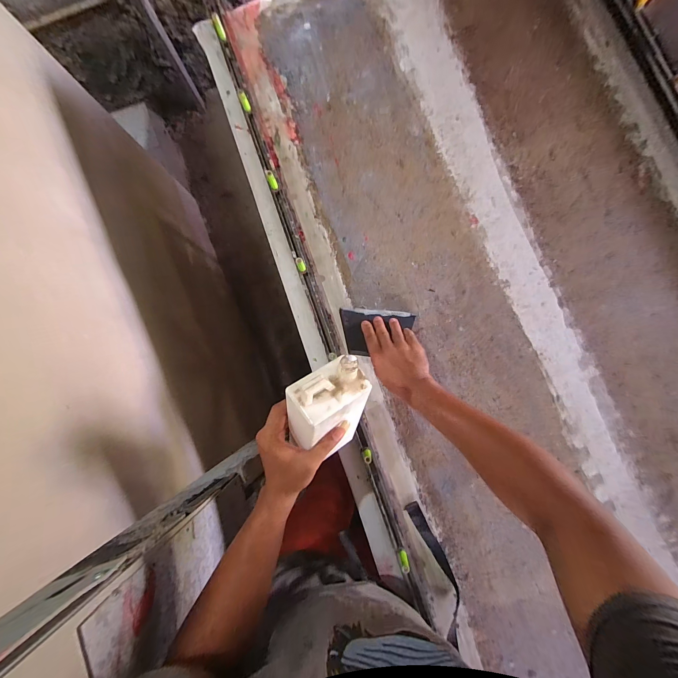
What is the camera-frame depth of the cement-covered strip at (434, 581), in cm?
56.1
